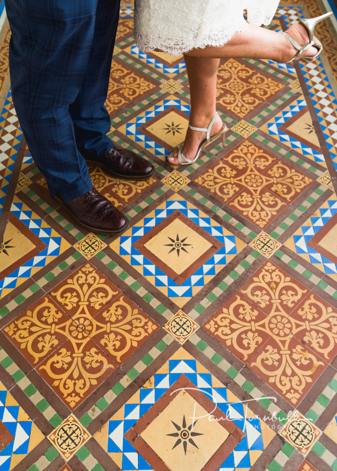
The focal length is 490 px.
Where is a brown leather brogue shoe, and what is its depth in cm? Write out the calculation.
Location: (95, 213)
Edges: (56, 194), (126, 227)
Span in the image = √((126 − 56)² + (227 − 194)²) = 77 px
Physical span ≈ 23.9 cm
Distance from the camera = focal length × physical span / span in the image = 490 × 23.9 / 77 = 152.1 cm
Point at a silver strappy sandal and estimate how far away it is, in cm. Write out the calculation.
Location: (203, 143)
Edges: (171, 164), (225, 124)
Span in the image = √((225 − 171)² + (164 − 124)²) = 67 px
Physical span ≈ 22.8 cm
Distance from the camera = focal length × physical span / span in the image = 490 × 22.8 / 67 = 166.7 cm
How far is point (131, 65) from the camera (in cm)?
199.3
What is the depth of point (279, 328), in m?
1.352
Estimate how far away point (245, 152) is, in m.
1.708
